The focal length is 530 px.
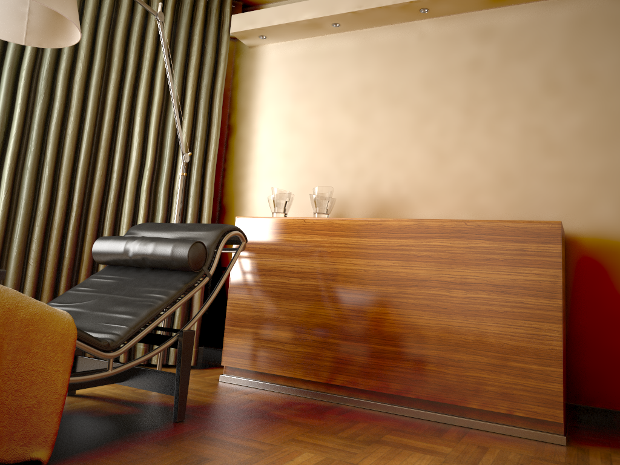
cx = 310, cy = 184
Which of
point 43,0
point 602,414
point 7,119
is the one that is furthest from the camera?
point 7,119

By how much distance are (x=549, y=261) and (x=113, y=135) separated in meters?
2.61

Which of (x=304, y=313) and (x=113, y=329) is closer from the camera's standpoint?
(x=113, y=329)

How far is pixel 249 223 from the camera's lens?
298cm

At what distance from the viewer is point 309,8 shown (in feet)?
11.0

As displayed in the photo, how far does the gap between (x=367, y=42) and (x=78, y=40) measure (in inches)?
72.7

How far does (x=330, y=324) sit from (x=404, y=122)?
1261mm

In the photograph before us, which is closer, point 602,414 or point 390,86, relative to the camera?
point 602,414

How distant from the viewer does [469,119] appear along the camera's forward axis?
2.98m

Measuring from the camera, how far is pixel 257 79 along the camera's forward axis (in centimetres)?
371

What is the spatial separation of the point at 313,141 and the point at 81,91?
4.79ft

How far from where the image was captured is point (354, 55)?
3.40m

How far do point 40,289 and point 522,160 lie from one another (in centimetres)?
280

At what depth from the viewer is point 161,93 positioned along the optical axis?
11.2 ft

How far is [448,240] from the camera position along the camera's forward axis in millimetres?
2471

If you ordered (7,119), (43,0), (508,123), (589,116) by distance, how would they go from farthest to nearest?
(7,119), (508,123), (589,116), (43,0)

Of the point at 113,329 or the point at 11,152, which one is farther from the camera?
the point at 11,152

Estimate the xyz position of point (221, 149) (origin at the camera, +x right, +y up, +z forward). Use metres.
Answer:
(-0.61, 0.24, 3.71)

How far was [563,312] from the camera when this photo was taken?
7.55 ft

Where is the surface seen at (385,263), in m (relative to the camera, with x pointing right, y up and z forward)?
(0.37, -0.38, 2.59)

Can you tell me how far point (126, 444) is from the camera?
5.72 ft

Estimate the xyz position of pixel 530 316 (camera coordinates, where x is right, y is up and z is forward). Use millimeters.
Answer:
(929, -557, 2258)

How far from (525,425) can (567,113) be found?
1.53 meters
